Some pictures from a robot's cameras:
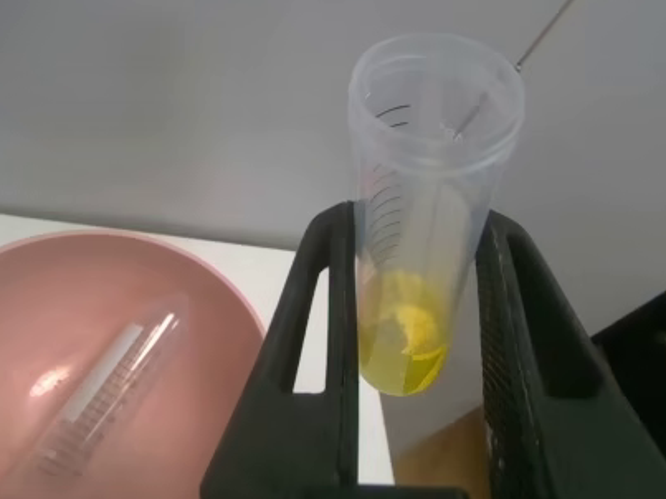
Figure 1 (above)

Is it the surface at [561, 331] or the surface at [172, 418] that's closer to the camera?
surface at [561, 331]

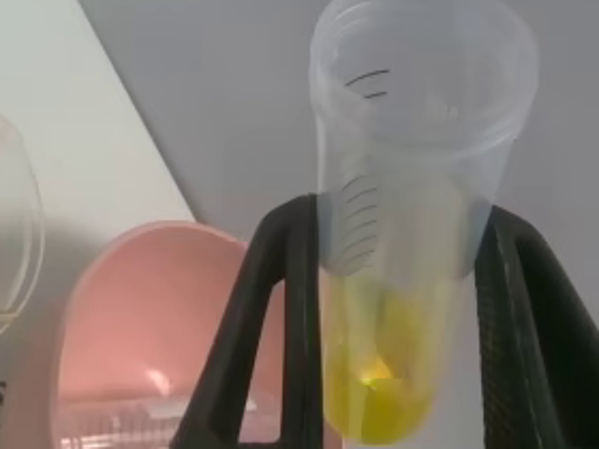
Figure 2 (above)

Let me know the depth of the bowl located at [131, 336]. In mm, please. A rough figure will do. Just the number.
300

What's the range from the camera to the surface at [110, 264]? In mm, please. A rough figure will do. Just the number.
250

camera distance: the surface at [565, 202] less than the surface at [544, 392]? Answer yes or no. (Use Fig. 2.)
No

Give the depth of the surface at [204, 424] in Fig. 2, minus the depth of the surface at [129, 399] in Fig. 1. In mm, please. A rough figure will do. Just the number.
-179

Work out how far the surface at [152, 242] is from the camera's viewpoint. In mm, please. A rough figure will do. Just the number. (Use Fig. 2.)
269

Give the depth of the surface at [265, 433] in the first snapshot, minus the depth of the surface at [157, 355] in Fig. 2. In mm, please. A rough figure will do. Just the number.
-232

